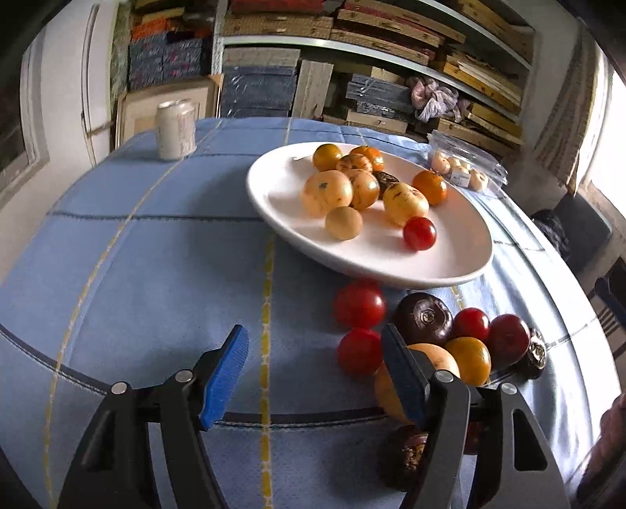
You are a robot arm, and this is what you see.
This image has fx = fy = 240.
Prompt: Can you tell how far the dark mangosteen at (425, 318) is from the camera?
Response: 14.0cm.

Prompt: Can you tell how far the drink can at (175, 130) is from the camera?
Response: 25.8cm.

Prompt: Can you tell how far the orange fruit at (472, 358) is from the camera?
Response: 10.8cm.

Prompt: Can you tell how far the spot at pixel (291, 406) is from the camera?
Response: 11.3cm.

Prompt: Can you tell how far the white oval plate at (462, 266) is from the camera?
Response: 18.3cm.

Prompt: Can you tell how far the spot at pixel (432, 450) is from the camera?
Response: 4.2cm.

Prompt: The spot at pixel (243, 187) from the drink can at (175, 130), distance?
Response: 15.7cm.

